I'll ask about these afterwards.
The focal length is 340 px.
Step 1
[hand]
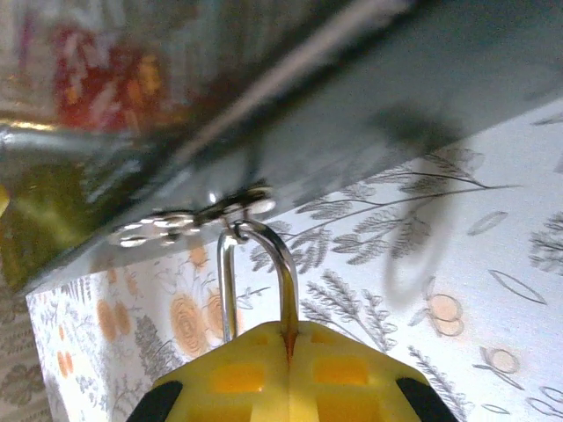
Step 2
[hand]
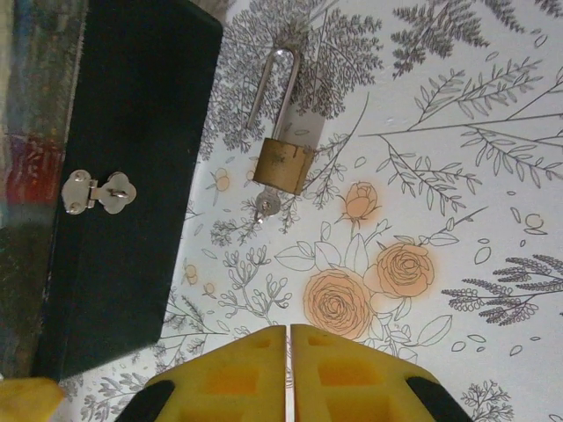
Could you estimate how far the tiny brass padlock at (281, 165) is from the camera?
18.5 cm
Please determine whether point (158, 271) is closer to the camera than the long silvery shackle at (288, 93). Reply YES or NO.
NO
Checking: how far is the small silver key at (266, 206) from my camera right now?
20.6 cm
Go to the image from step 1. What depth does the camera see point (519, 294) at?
9.3 cm
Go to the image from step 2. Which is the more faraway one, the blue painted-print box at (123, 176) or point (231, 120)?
point (231, 120)
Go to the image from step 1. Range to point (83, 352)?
38.4 cm
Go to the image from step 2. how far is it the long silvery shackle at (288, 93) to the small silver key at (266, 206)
6.6 cm
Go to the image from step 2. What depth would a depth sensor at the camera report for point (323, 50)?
18.7 cm
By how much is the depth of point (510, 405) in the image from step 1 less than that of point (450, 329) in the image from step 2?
5.5 cm
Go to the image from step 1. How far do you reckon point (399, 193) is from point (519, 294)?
4.4 cm
